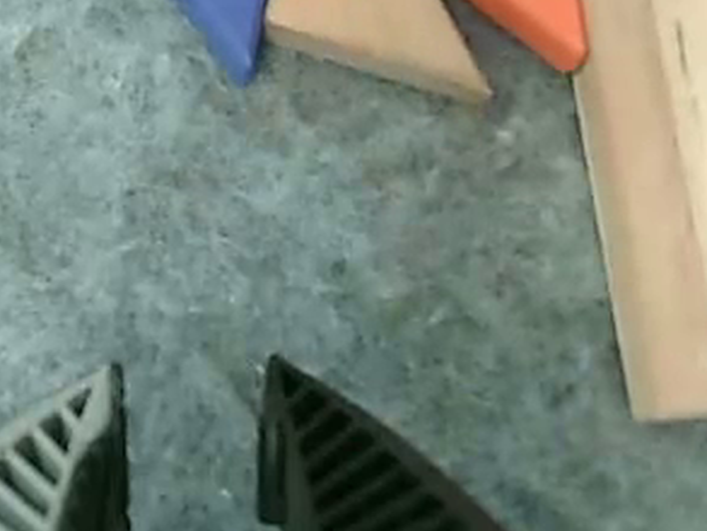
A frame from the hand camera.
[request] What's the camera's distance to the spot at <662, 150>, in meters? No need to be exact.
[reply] 0.16
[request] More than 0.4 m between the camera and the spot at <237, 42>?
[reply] No.
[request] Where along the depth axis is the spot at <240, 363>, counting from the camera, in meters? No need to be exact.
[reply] 0.15
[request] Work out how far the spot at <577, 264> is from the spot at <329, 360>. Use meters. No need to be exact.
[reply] 0.04
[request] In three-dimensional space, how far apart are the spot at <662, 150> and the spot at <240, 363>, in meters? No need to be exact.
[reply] 0.07
